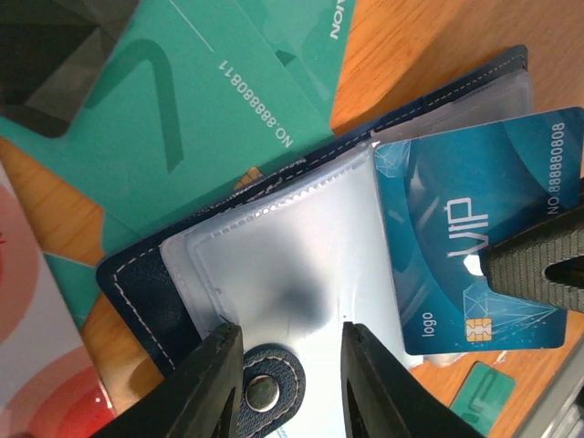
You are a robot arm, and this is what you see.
Q: Tell me which way, left or right, the TCP should go for the blue VIP card at pixel 474,255.
1) left
2) right
A: 2
Q: Up-down offset from the TCP line to the sleeve at pixel 292,265, per the wrist camera?
A: up: 0.6 in
Q: Using the camera on my hand, how far up or down is the blue VIP card at pixel 474,255 from where I point?
A: up: 0.5 in
